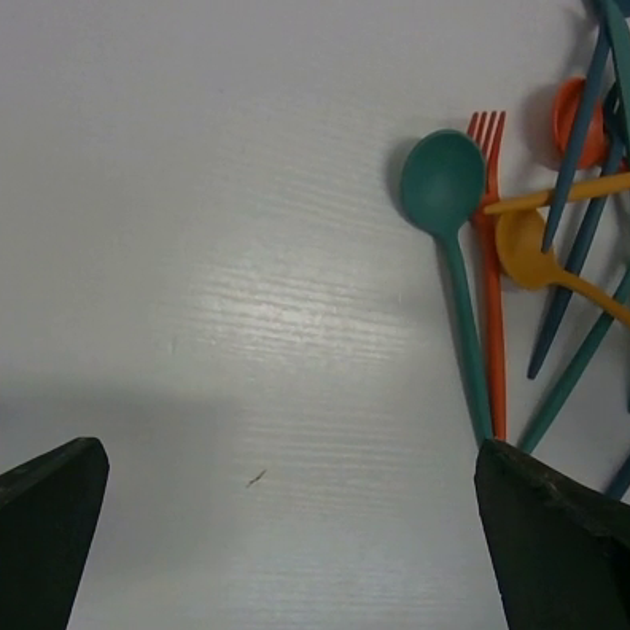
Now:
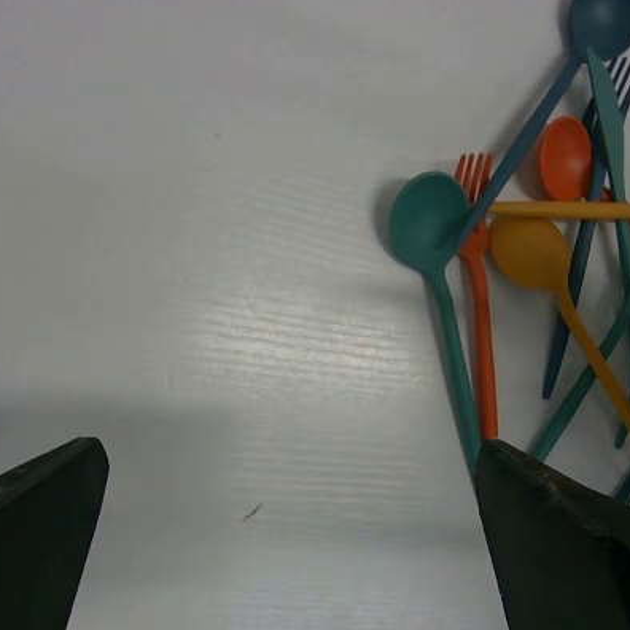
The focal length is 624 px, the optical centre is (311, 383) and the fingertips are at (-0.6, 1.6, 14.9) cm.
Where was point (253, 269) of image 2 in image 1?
[259, 230]
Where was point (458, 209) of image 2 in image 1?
[471, 168]
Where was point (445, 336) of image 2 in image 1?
[456, 301]
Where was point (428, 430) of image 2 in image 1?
[435, 395]
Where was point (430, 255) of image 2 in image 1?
[442, 217]
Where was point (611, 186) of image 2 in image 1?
[628, 157]
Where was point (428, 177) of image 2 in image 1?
[440, 135]
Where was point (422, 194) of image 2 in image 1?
[434, 153]
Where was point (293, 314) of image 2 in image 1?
[299, 276]
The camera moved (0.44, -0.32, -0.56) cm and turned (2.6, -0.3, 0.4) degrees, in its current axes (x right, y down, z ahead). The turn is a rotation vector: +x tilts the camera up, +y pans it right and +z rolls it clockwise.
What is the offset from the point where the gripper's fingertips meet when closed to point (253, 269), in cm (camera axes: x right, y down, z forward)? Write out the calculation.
Same point in image 1: (259, 230)
Lens distortion: small
Without the rotation = (259, 230) rotated by (-2.6, 0.3, -0.4) degrees = (262, 260)
Shift in x = 262 - 253 = 9 px, too small to triangulate
Depth by eye ≈ 27.0 cm
Right of the camera = (x - centre x) · depth / focal length = (253 - 311) · 27.0 / 624 = -2.5 cm
Down from the camera = (y - centre y) · depth / focal length = (269 - 383) · 27.0 / 624 = -4.9 cm
Offset = (right, down, depth) - fingertips = (-2.5, -4.9, 27.0) - (-0.6, 1.6, 14.9) = (-1.9, -6.5, 12.1) cm
Is that point where the fingertips would close? no
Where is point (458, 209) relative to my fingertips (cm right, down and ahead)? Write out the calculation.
Same point in image 1: (471, 168)
Lens distortion: small
Without the rotation = (471, 168) rotated by (-2.6, 0.3, -0.4) degrees = (471, 198)
Shift in x = 471 - 458 = 13 px
Pixels from centre = 471 - 311 = 160 px
Depth = (focal length · move right - pixels from centre · move ahead) / shift = (624 · 0.44 - 160 · (-0.56)) / 13 = (274.56 - (-89.6)) / 13 = 364.16 / 13 = 28.0 cm
Right of the camera = (x - centre x) · depth / focal length = (458 - 311) · 28.0 / 624 = 6.6 cm
Down from the camera = (y - centre y) · depth / focal length = (209 - 383) · 28.0 / 624 = -7.8 cm
Offset = (right, down, depth) - fingertips = (6.6, -7.8, 28.0) - (-0.6, 1.6, 14.9) = (7.2, -9.4, 13.1) cm
Is that point where the fingertips would close? no
